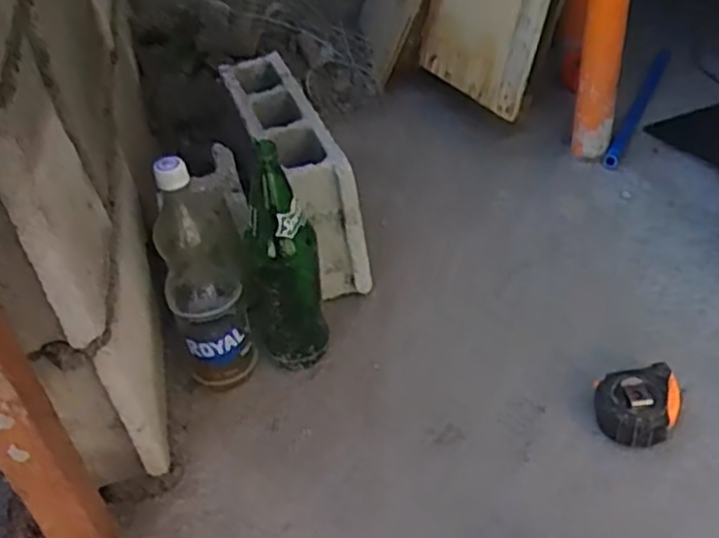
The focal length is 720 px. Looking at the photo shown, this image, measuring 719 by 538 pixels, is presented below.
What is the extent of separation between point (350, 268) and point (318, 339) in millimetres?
124

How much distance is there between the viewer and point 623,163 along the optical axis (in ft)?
3.848

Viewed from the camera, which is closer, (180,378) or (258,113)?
(180,378)

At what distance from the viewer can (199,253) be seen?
2.481 ft

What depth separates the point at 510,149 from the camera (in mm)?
1252

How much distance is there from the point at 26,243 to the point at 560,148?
3.066ft

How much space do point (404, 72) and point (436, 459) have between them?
891mm

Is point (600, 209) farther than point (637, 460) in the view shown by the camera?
Yes

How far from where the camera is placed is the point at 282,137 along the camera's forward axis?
968mm

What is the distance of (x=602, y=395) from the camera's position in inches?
30.46

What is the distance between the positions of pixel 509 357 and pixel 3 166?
1.941 ft

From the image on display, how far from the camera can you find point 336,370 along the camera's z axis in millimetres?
887

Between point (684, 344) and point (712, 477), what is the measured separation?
0.594 ft

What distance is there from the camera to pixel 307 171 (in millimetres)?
878

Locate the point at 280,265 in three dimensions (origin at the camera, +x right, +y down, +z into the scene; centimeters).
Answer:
(-8.7, -0.4, 79.6)

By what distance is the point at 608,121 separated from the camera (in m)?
1.148

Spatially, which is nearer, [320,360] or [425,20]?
[320,360]

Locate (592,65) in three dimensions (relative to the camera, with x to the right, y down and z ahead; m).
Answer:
(0.354, -0.309, 1.096)

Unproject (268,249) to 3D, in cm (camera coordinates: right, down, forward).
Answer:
(-9.8, -2.1, 78.2)

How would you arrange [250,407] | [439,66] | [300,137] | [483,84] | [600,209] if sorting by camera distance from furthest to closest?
[439,66], [483,84], [600,209], [300,137], [250,407]

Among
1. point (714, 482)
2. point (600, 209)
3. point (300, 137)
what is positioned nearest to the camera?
point (714, 482)

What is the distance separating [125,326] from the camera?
0.688 meters

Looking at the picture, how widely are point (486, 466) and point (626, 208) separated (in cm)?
52.4
